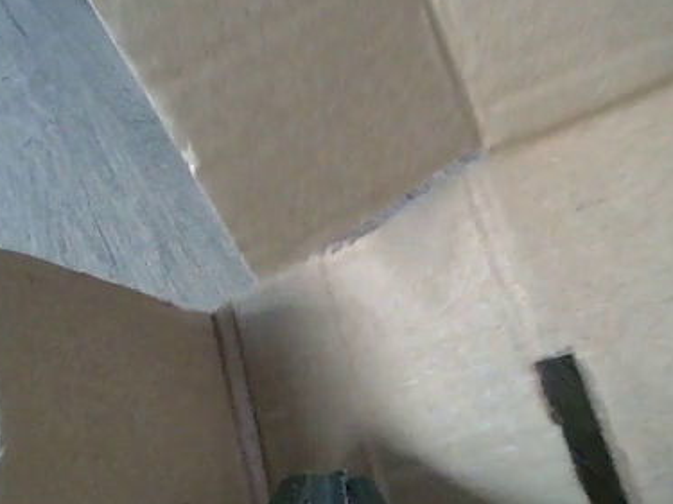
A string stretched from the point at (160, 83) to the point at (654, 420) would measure 7.9 centimetres.
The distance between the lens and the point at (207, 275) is 19.0 centimetres.
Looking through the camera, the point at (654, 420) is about 9.7 centimetres away.
